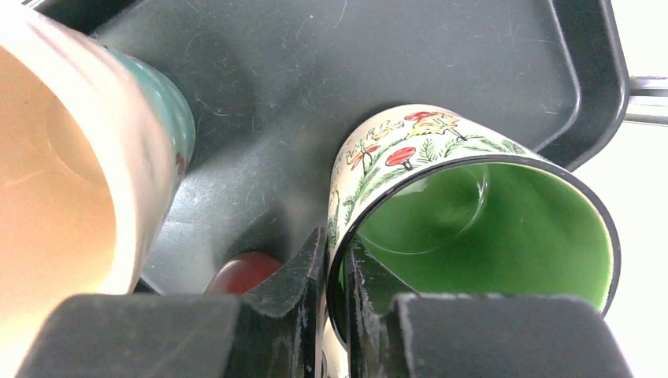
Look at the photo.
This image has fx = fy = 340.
Prompt: To avoid the cream mug @ (98, 125), does the gripper go right or left?
Response: Right

Prompt: Does the distance from the fingertips to the black tray @ (286, 67), in a straight line, come to at most 45 millimetres? Reply YES or NO.
Response: NO

Prompt: To get the black tray @ (286, 67) onto the cream mug @ (98, 125), is the required image direction down or up?
Response: Down

Prompt: The cream mug @ (98, 125) is the goal; which way does the black tray @ (286, 67) move relative to the camera: farther or closer?
Response: Closer

